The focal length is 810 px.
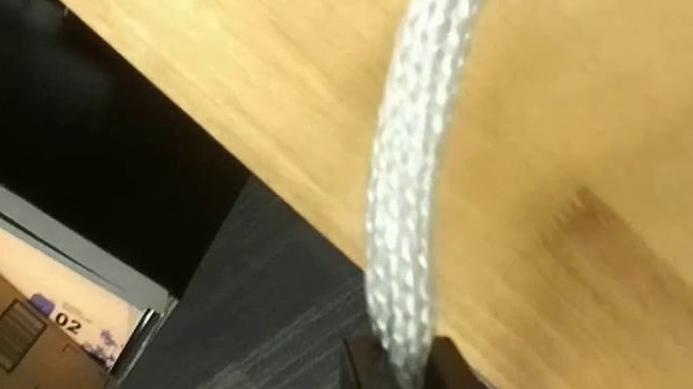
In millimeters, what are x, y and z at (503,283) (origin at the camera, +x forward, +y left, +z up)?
(276, -52, -30)

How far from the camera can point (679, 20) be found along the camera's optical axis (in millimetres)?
239

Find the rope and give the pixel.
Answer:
(416, 120)

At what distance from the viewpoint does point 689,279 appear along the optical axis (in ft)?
0.879

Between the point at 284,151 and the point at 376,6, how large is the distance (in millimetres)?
54

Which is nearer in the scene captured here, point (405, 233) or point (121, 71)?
point (405, 233)

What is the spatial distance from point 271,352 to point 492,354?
1.121m

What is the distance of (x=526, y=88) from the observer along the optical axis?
25.1 cm

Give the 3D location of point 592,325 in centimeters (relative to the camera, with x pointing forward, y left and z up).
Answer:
(27.8, -8.1, -4.4)

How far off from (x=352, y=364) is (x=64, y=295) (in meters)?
0.614

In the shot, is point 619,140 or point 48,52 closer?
point 619,140

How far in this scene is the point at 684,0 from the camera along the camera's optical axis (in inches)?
9.35

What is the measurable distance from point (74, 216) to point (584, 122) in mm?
585

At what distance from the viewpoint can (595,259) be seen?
269mm

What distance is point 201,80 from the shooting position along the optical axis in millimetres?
261

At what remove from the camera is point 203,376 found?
140.9cm

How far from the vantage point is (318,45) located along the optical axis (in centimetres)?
25.2

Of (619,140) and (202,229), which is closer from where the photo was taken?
(619,140)
